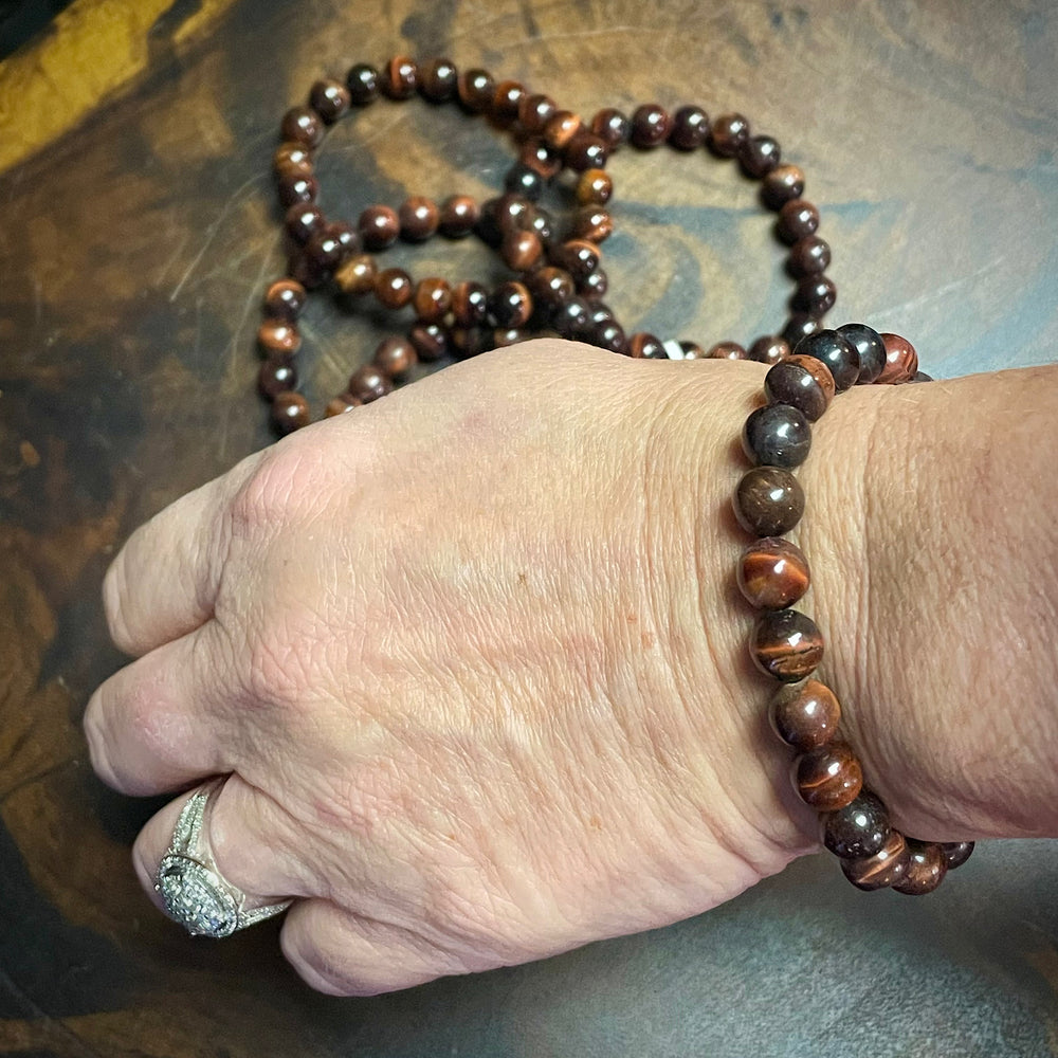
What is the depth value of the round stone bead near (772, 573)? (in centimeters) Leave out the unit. 20.1
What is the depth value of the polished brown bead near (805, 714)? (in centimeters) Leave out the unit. 20.1
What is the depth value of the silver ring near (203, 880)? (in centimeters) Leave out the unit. 23.7
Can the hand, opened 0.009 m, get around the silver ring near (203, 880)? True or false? False
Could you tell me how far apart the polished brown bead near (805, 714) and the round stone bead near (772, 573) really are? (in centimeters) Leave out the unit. 1.8
